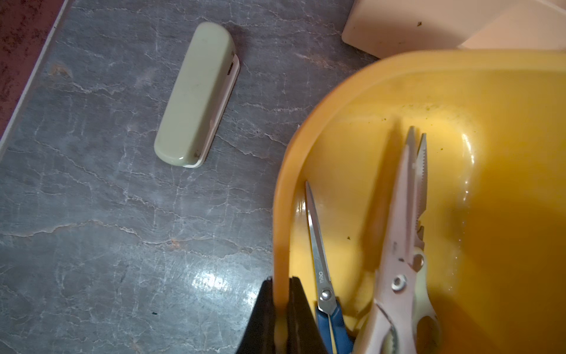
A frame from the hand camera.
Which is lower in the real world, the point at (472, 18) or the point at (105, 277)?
point at (105, 277)
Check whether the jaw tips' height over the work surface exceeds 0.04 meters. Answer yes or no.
yes
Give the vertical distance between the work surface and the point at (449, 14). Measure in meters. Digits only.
0.065
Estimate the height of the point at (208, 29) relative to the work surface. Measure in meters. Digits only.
0.041
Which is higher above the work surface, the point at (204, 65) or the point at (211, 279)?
point at (204, 65)
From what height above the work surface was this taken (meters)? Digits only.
0.186
